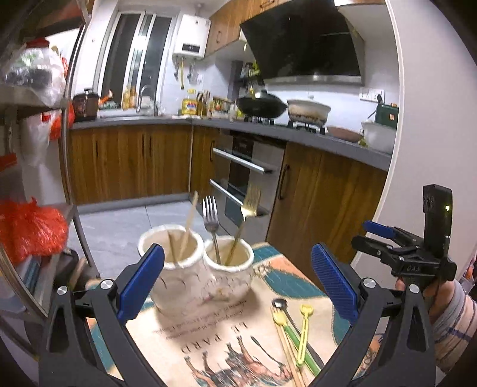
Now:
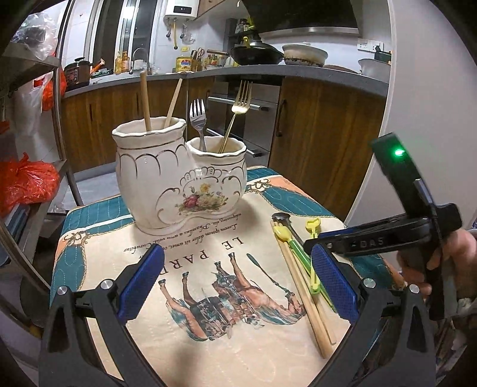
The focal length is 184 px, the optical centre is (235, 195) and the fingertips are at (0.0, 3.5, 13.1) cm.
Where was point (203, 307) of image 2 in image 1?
[219, 376]
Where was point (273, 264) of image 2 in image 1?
[271, 343]
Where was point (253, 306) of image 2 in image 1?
[255, 374]
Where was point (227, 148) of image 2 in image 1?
[237, 251]
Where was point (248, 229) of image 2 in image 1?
[252, 315]
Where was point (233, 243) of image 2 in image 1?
[240, 328]
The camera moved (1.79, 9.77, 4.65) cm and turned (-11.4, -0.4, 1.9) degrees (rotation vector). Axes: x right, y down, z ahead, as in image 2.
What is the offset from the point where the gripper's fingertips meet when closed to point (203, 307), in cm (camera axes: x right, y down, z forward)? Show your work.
Match in image 1: (219, 376)
Lens distortion: noticeable, but triangulation still works here
Corrected for the turn = (219, 376) rotated by (11.4, 0.4, -1.9) degrees = (227, 315)
Shift in x = 227 - 203 = 24 px
Pixels from centre = 227 - 235 = -8 px
Depth = (focal length * move right - pixels from centre * move ahead) / shift = (184 * 1.79 - (-8) * 4.65) / 24 = (329.36 - (-37.2)) / 24 = 366.56 / 24 = 15.3 cm
Right of the camera: about -3.1 cm
Down from the camera: about 11.0 cm
From the fingertips = (right, down, depth) - fingertips = (-3.1, 11.0, 15.3) - (0.0, 3.5, 13.1) = (-3.1, 7.5, 2.2) cm
Between the fingers? no
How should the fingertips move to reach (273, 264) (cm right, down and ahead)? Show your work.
Match in image 1: (271, 343)
Lens distortion: too large to triangulate
Estimated depth: about 20.0 cm
Right of the camera: about 4.4 cm
Down from the camera: about 8.1 cm
From the fingertips = (right, down, depth) - fingertips = (4.4, 8.1, 20.0) - (0.0, 3.5, 13.1) = (4.4, 4.6, 6.9) cm
Between the fingers? no
